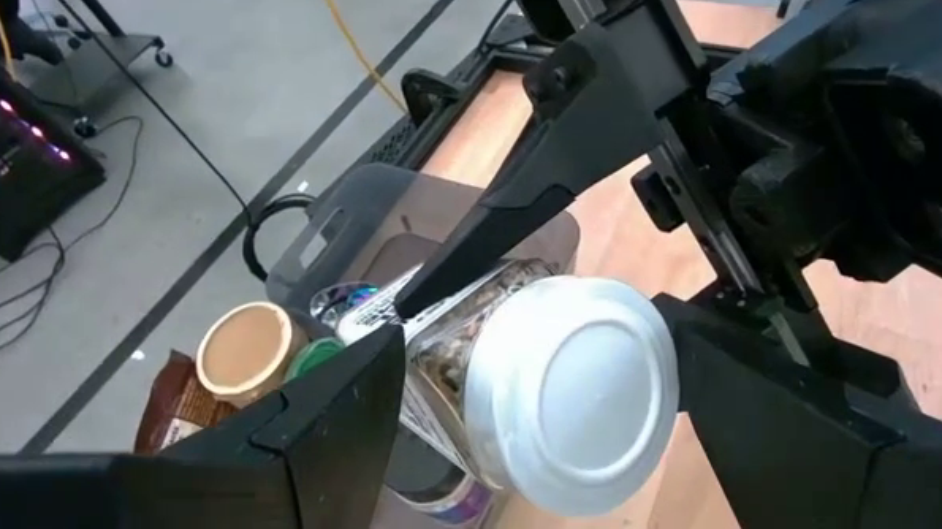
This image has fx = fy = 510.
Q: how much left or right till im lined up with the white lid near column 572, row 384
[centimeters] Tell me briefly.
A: It comes to 0.6 centimetres right.
